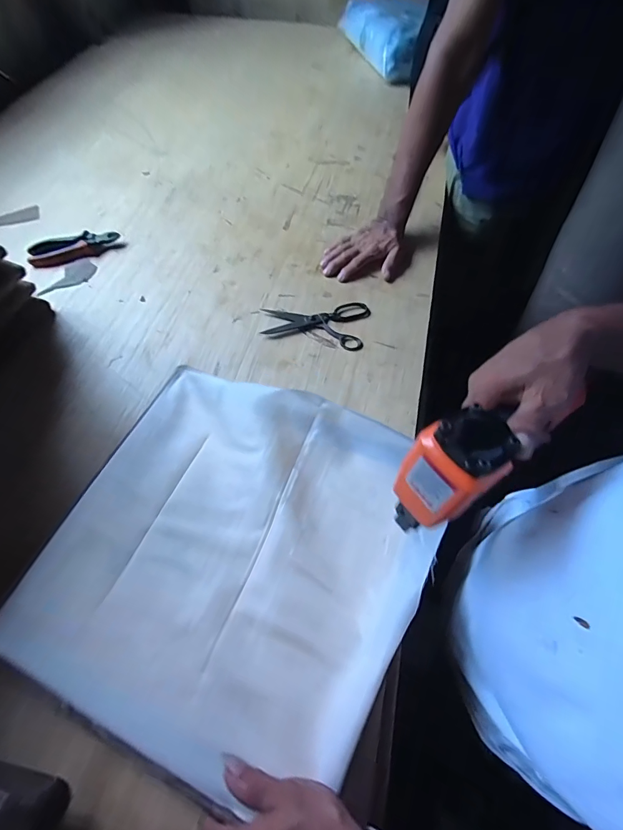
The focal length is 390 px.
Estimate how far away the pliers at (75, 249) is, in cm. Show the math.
Edges: (27, 260), (121, 237)
True size across the line of sight ≈ 18.6 cm
Size in the image = √((121 - 27)² + (260 - 237)²) = 97 px
Distance from the camera = focal length × true size / size in the image = 390 × 18.6 / 97 = 74.8 cm
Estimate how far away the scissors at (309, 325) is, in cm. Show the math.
Edges: (261, 310), (371, 313)
True size across the line of sight ≈ 19.2 cm
Size in the image = √((371 - 261)² + (313 - 310)²) = 110 px
Distance from the camera = focal length × true size / size in the image = 390 × 19.2 / 110 = 68.1 cm
